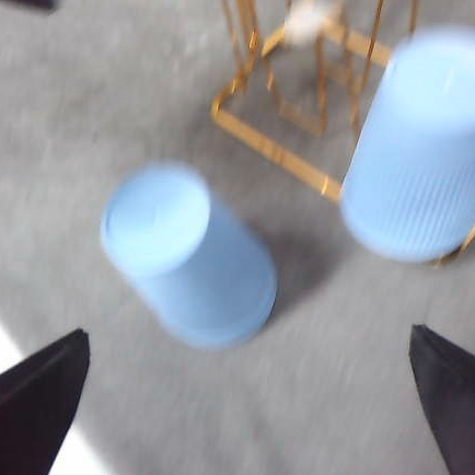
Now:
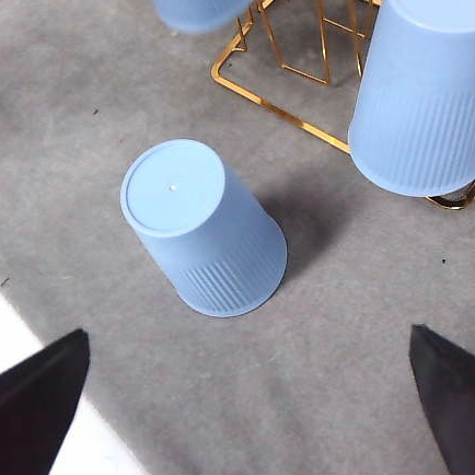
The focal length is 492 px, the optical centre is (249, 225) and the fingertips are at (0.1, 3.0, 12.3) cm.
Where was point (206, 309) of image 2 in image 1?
[193, 342]
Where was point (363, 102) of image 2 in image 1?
[358, 167]
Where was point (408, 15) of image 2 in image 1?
[405, 102]
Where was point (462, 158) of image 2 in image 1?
[449, 225]
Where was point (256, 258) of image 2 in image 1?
[244, 294]
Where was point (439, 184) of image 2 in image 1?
[427, 246]
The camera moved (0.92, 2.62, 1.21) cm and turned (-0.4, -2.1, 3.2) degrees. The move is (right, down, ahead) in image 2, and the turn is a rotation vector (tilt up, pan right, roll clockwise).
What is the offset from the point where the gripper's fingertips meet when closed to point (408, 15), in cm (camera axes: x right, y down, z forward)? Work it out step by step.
In image 1: (405, 102)
Lens distortion: small
With the camera's turn undone = (405, 102) rotated by (0.4, 2.1, -3.2) degrees = (418, 88)
Shift in y = 88 − 15 = 73 px
Pixels from centre = 88 − 225 = -137 px
Depth = (focal length × move down − pixels from centre × move ahead) / shift = (492 × 2.62 − (-137) × 1.21) / 73 = (1289.04 − (-165.77)) / 73 = 1454.81 / 73 = 19.9 cm
Right of the camera = (x − centre x) × depth / focal length = (408 − 249) × 19.9 / 492 = 6.4 cm
Down from the camera = (y − centre y) × depth / focal length = (15 − 225) × 19.9 / 492 = -8.5 cm
Offset = (right, down, depth) − fingertips = (6.4, -8.5, 19.9) − (0.1, 3.0, 12.3) = (6.3, -11.5, 7.6) cm
Between the fingers? no
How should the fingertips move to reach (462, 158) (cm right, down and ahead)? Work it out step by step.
In image 1: (449, 225)
Lens distortion: small
With the camera's turn undone = (449, 225) rotated by (0.4, 2.1, -3.2) degrees = (470, 210)
Shift in y = 210 − 158 = 52 px
Pixels from centre = 210 − 225 = -15 px
Depth = (focal length × move down − pixels from centre × move ahead) / shift = (492 × 2.62 − (-15) × 1.21) / 52 = (1289.04 − (-18.15)) / 52 = 1307.19 / 52 = 25.1 cm
Right of the camera = (x − centre x) × depth / focal length = (462 − 249) × 25.1 / 492 = 10.9 cm
Down from the camera = (y − centre y) × depth / focal length = (158 − 225) × 25.1 / 492 = -3.4 cm
Offset = (right, down, depth) − fingertips = (10.9, -3.4, 25.1) − (0.1, 3.0, 12.3) = (10.8, -6.4, 12.8) cm
Between the fingers? no
